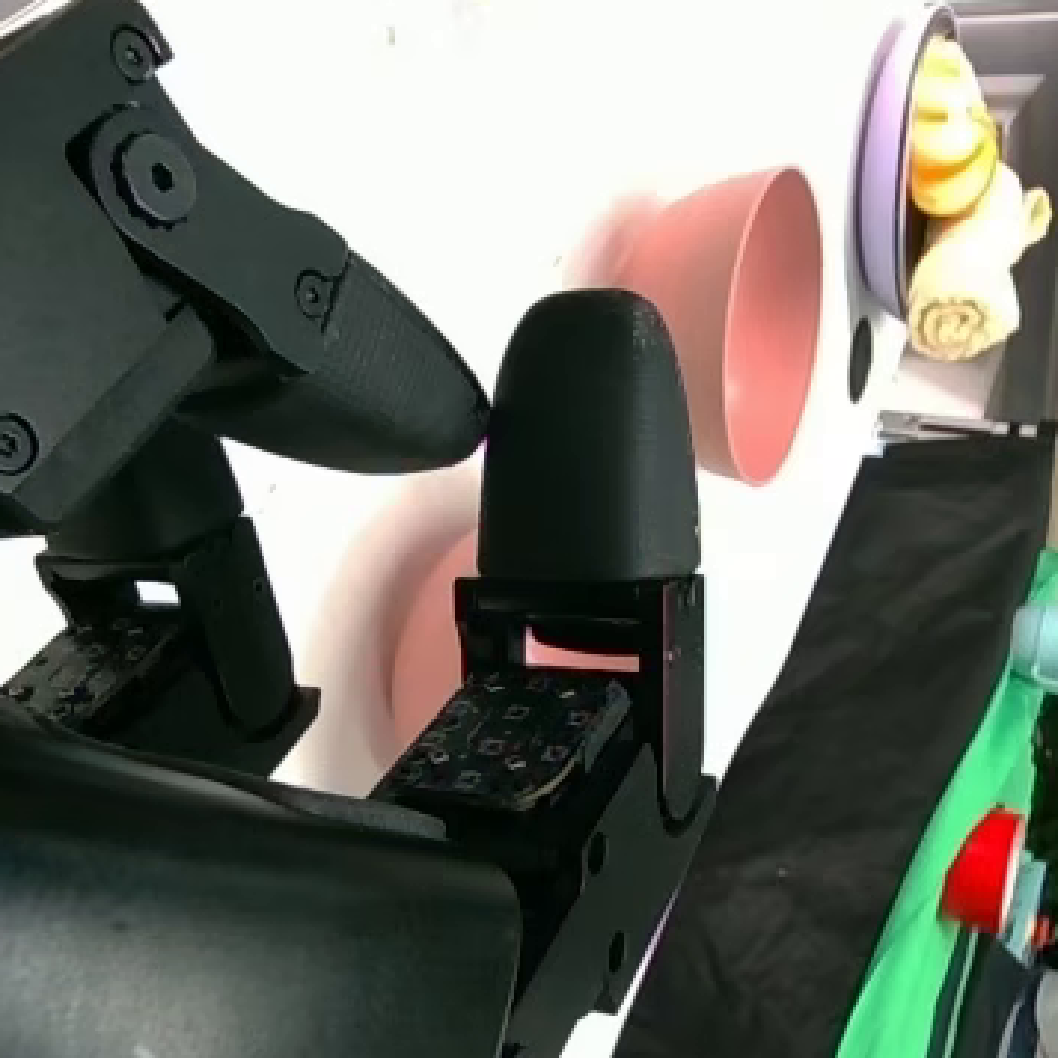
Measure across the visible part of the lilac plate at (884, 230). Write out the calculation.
Real size: about 16.0 cm
Edge pixels: (873, 295), (915, 15)
Size in pixels = sqrt((915 - 873)^2 + (295 - 15)^2) = 283 px
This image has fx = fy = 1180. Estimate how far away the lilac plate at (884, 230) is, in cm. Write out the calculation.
Depth = focal length * real size / size in pixels = 1180 * 16.0 / 283 = 66.7 cm
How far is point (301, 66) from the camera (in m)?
0.280
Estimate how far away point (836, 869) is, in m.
0.861
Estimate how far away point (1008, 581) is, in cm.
99.9
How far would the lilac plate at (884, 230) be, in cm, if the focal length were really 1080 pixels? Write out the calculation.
Depth = focal length * real size / size in pixels = 1080 * 16.0 / 283 = 61.1 cm
